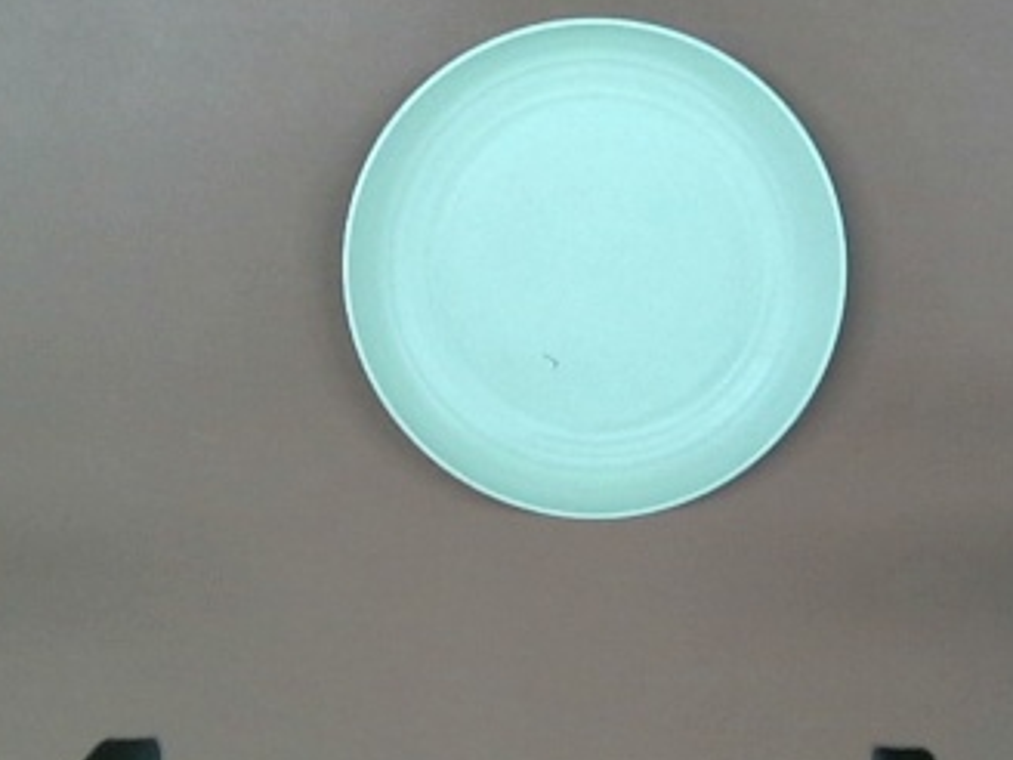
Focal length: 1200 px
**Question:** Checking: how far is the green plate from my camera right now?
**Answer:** 55.5 centimetres

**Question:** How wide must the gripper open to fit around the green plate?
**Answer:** 22.6 centimetres

